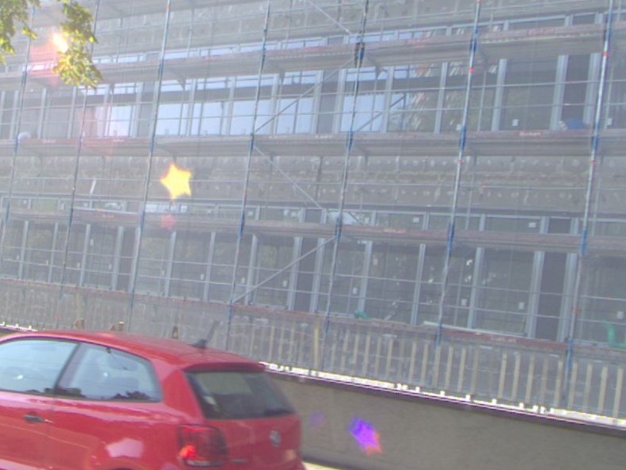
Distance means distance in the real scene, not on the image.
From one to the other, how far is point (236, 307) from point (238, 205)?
329 centimetres

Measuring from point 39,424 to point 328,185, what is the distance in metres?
15.2

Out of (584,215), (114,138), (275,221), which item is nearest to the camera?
(584,215)

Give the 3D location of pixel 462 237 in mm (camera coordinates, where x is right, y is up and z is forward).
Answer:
(3069, -76, 16707)

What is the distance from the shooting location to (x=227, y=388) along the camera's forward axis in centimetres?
523

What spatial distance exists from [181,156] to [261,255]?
16.7ft

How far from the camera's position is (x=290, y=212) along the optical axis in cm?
2015

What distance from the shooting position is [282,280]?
18.2m

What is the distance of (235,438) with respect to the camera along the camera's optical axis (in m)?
4.89

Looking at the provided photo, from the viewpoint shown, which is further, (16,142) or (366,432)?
(16,142)

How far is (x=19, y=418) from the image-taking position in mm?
5204

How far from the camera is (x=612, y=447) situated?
784 cm

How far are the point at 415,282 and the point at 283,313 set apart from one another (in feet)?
10.3

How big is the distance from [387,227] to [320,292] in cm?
207

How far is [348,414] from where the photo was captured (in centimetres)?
908

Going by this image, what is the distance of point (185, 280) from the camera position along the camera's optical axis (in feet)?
63.8

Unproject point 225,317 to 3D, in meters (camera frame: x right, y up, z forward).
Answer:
(-2.38, -2.11, 20.68)

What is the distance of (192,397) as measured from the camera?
15.9 feet

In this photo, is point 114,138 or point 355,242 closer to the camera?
point 355,242

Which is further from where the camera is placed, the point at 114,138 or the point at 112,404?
the point at 114,138

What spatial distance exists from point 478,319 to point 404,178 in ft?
14.2

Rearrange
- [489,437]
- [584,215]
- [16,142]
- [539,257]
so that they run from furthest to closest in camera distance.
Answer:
[16,142]
[539,257]
[584,215]
[489,437]

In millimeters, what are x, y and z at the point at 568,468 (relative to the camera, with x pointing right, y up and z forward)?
(2578, -2277, 8009)
